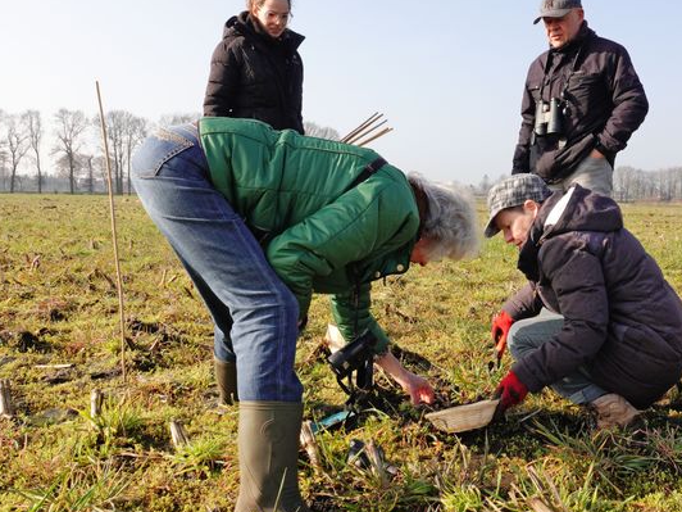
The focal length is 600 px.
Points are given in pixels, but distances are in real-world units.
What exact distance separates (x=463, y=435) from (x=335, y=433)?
64 cm

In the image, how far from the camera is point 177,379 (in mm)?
3787

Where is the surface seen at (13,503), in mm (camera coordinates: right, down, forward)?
(-1259, 957, 2463)

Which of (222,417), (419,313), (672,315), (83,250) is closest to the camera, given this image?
(672,315)

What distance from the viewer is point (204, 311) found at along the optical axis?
555cm

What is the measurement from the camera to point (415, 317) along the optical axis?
522cm

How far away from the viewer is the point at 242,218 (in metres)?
2.36

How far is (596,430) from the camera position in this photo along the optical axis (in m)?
2.83

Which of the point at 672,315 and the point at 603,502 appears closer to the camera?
the point at 603,502

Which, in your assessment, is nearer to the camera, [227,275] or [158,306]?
[227,275]

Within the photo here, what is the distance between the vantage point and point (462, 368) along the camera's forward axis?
12.3 ft

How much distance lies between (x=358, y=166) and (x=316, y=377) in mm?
1876

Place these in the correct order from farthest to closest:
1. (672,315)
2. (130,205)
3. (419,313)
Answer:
(130,205) > (419,313) > (672,315)

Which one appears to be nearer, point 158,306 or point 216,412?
point 216,412

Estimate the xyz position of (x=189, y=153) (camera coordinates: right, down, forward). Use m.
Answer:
(-0.56, -0.38, 2.28)

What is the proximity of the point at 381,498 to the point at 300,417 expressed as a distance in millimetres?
519

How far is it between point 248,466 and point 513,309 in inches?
78.0

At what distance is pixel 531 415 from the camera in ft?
9.78

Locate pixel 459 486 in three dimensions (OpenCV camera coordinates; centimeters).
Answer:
(47, 91, 235)

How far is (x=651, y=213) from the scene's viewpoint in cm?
2711

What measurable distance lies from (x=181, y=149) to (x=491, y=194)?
4.82ft

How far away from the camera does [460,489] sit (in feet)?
7.63

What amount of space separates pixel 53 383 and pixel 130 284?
3.23 meters
